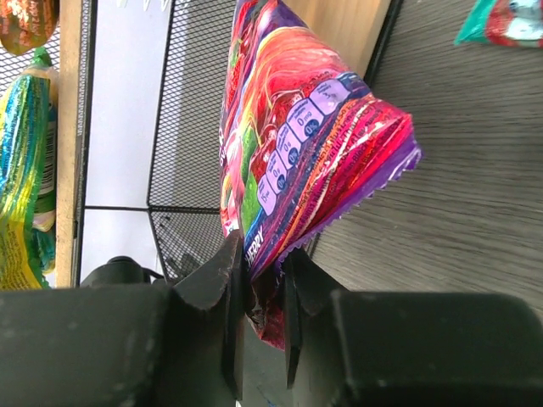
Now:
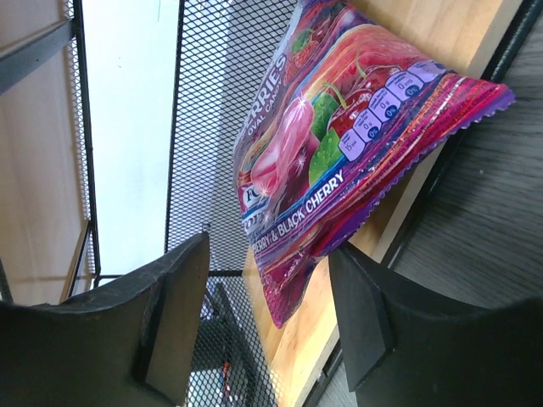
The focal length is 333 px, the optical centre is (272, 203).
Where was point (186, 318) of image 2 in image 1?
on the gripper
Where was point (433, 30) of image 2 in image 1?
out of view
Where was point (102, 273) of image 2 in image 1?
[86, 203]
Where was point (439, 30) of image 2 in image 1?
out of view
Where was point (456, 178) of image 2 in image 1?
[402, 16]
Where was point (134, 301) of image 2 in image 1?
on the gripper
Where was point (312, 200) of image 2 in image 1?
moved
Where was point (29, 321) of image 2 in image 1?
on the gripper
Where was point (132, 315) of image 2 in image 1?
on the gripper
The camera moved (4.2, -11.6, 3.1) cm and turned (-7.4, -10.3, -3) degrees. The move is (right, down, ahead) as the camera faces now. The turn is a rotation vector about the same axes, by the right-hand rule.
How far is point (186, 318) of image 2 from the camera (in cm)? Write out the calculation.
Same point in image 1: it moves with the camera, so can't triangulate
Estimated depth: about 11.1 cm
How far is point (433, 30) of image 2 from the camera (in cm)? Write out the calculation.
Same point in image 1: out of view, so can't triangulate
Estimated depth: about 12.1 cm
